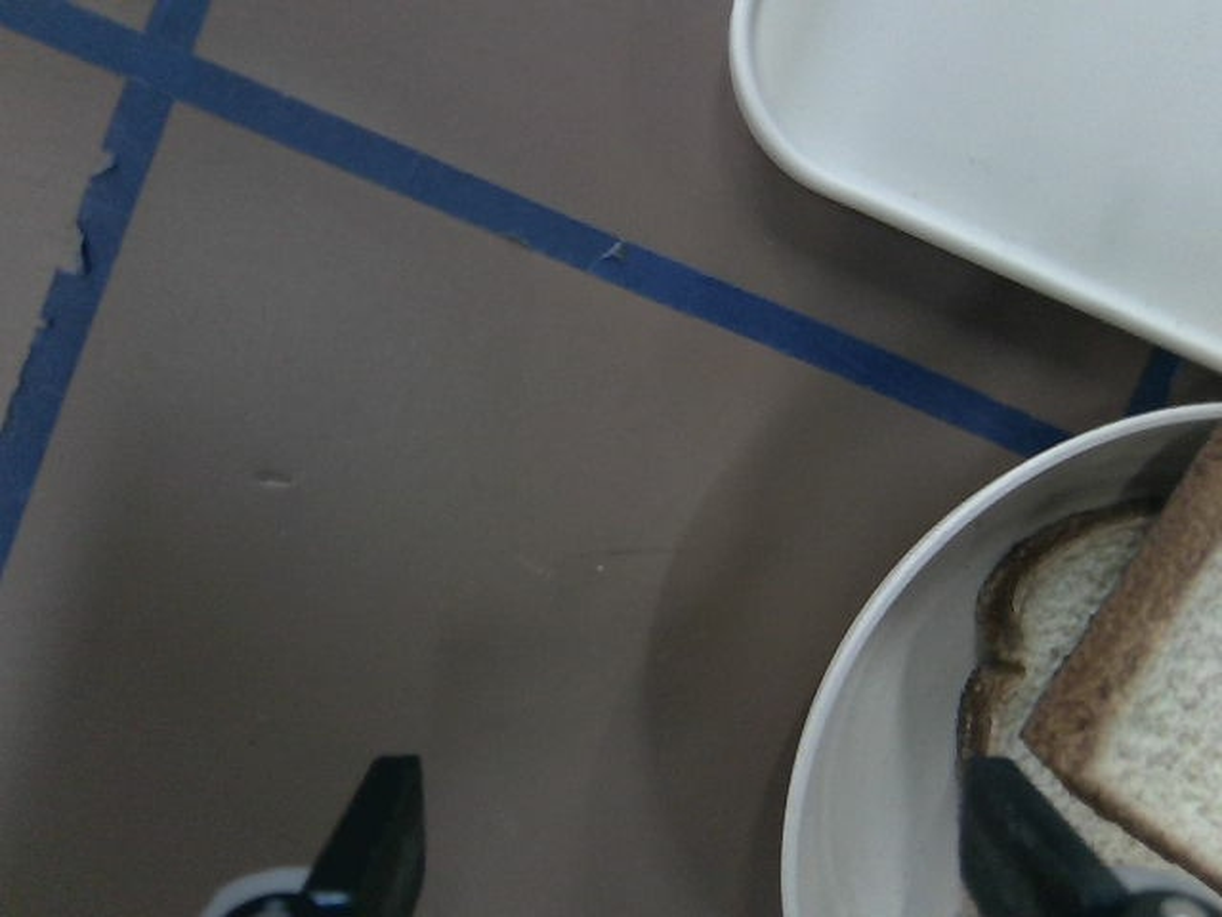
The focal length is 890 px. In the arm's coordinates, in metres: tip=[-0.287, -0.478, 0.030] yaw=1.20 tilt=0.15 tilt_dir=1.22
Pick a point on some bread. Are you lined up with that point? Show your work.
Bread: pixel (1127, 721)
Going straight down, the gripper lands at: (636, 677)
Gap right in the image: about 0.094 m
Gap up in the image: about 0.002 m
Image right, in the arm's axes = (cos(yaw), sin(yaw)) = (cos(1.20), sin(1.20)) = (0.362, 0.932)
Image up, in the arm's axes = (-sin(yaw), cos(yaw)) = (-0.932, 0.362)
Move = gap right * image right + gap up * image up = 0.094 * (0.362, 0.932) + 0.002 * (-0.932, 0.362) = (0.032, 0.088) m
New position = tip + move = (-0.287, -0.478) + (0.032, 0.088) = (-0.255, -0.390) m
Length of the move = sqrt(0.032^2 + 0.088^2) = 0.094 m
Lined up (within 0.02 m)? 0.094 >= 0.02, so no
